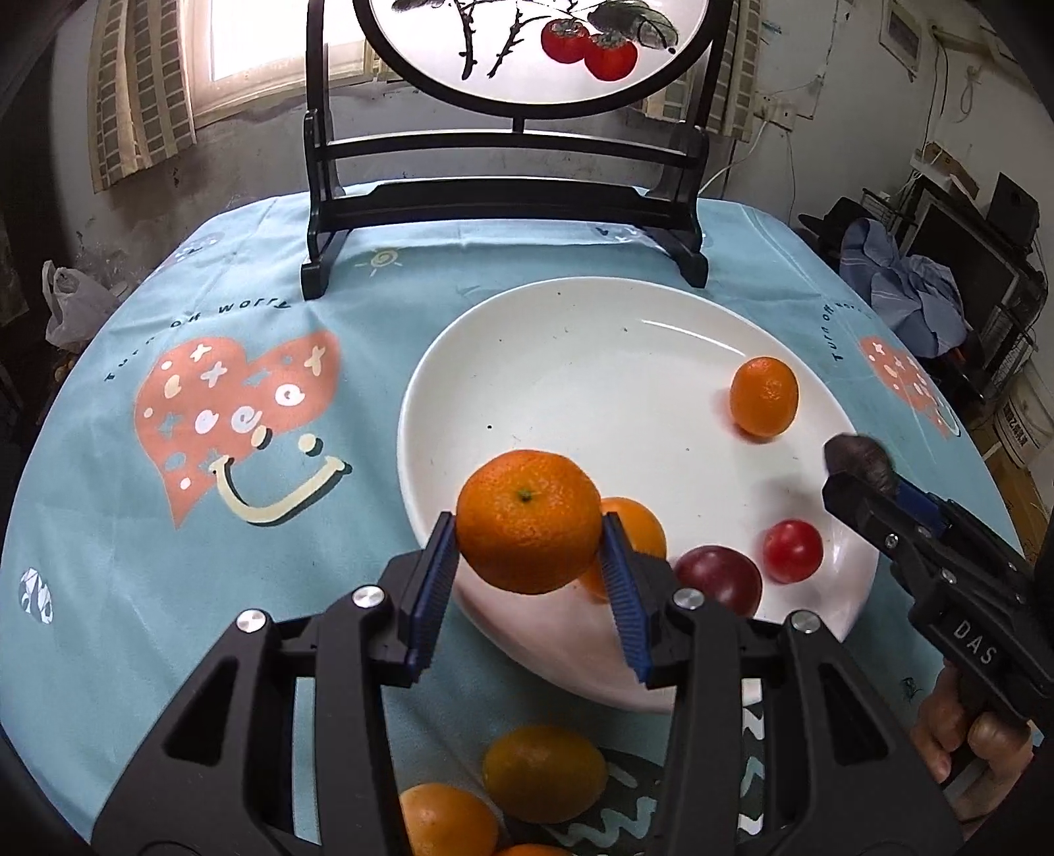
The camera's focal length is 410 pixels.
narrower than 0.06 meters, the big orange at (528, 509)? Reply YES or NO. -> YES
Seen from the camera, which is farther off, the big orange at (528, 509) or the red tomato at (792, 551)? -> the red tomato
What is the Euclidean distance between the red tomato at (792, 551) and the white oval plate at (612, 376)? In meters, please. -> 0.14 meters
